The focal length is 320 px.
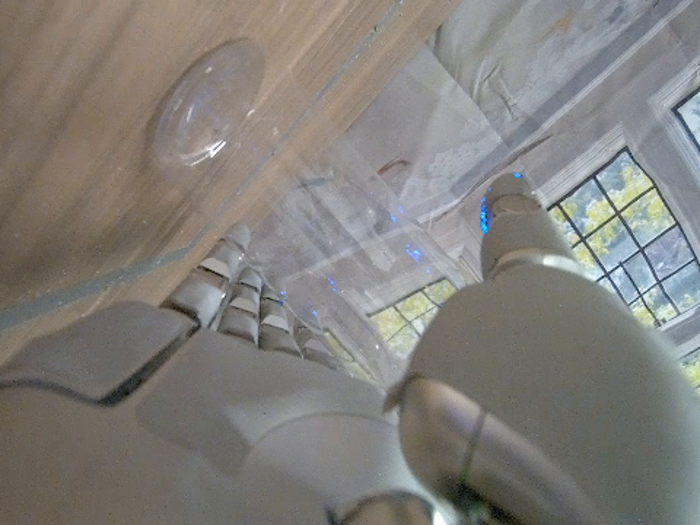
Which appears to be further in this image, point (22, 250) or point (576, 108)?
point (576, 108)

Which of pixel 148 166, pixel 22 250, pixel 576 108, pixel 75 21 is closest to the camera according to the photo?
pixel 75 21

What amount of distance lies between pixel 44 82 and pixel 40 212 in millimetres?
48

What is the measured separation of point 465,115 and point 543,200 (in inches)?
6.54

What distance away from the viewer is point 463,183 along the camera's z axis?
1.713ft

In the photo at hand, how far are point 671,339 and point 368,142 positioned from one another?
579mm

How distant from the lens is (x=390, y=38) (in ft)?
1.00

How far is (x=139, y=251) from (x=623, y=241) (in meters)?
0.64

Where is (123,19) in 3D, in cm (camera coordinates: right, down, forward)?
(-5.6, -5.5, 7.7)

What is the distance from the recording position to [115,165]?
11.5 cm

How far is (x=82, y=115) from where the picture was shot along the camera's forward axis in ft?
0.28

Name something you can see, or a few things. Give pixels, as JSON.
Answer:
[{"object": "bottle", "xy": [286, 219]}]

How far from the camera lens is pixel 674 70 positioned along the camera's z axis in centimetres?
48.4

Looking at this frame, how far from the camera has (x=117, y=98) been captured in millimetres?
93

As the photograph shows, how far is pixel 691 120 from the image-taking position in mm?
495

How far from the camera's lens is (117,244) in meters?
0.16

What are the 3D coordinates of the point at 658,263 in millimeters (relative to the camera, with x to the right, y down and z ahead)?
(470, 3, 542)

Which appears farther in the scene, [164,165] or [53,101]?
[164,165]
